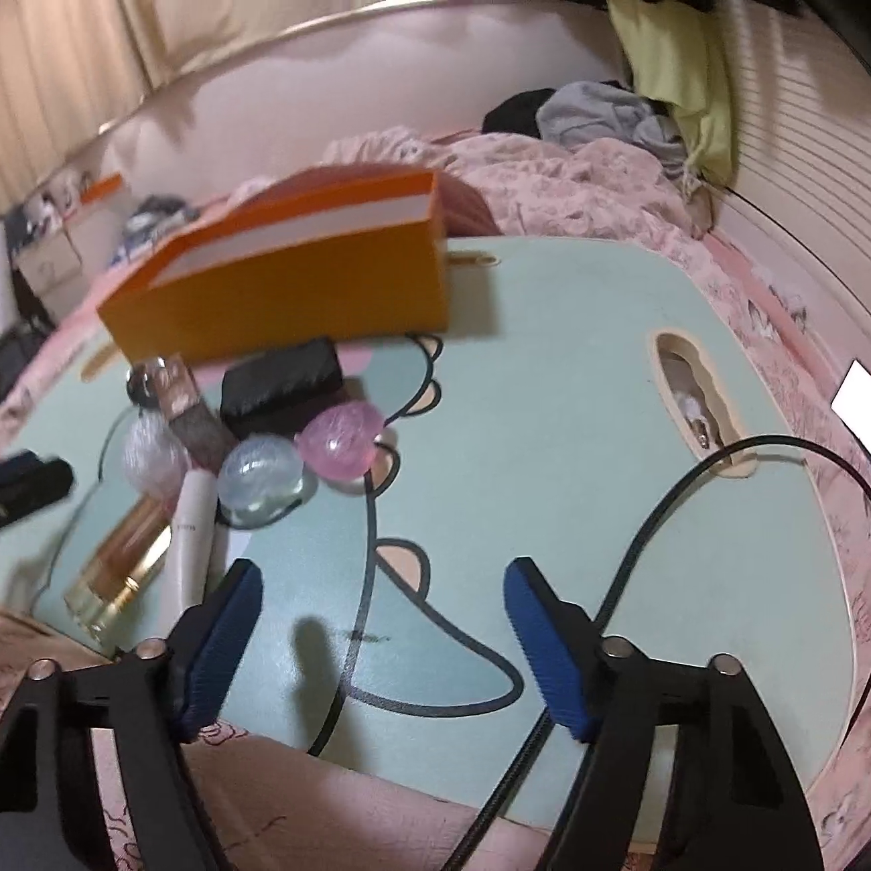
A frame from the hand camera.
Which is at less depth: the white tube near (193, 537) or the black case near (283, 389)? white tube
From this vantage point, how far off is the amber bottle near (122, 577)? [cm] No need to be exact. 15
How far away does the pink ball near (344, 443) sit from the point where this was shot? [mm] 165
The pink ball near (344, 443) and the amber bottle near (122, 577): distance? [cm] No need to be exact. 11
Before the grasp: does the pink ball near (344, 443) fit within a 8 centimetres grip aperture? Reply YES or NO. YES
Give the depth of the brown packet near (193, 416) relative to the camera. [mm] 164
